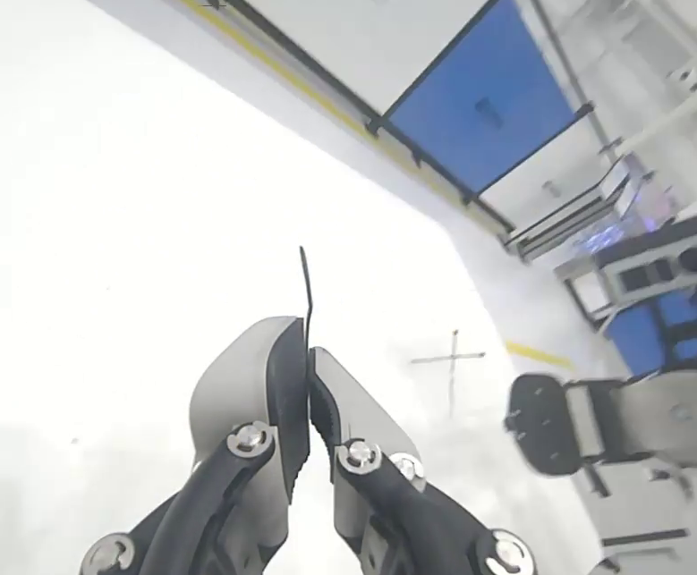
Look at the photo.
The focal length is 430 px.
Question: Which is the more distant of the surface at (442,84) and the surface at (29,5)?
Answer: The surface at (442,84), I'd say.

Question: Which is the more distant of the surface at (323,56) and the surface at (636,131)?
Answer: The surface at (636,131), I'd say.

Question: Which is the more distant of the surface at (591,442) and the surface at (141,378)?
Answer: The surface at (591,442), I'd say.

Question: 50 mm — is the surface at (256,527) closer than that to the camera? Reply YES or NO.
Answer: NO

